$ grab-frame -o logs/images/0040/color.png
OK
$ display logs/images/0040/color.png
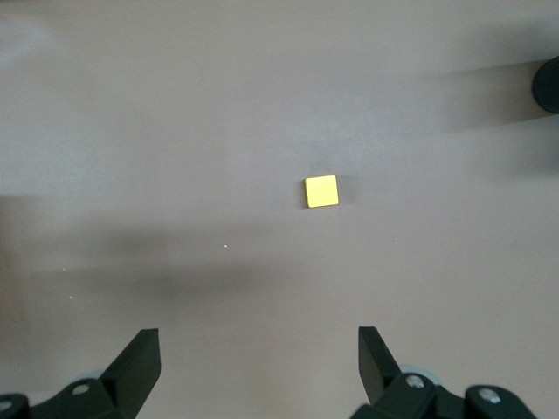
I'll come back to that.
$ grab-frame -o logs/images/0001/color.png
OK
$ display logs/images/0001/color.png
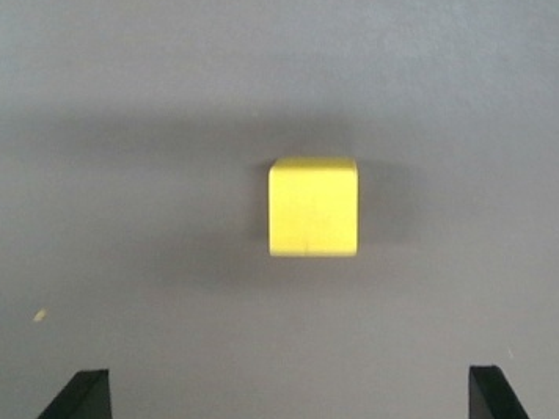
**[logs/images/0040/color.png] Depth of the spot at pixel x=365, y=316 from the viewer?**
Its depth is about 0.628 m.

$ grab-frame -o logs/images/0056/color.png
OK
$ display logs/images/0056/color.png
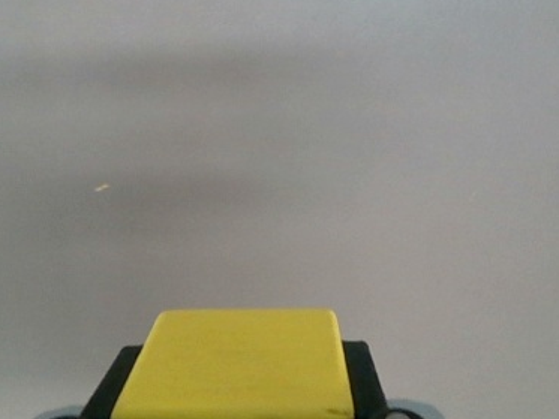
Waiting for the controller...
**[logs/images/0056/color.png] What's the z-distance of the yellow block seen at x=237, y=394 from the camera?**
Estimated at 0.130 m.

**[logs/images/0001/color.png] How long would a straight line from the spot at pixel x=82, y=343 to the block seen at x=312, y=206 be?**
They're about 0.195 m apart.

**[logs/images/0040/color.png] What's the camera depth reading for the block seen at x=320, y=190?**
The depth is 0.574 m.

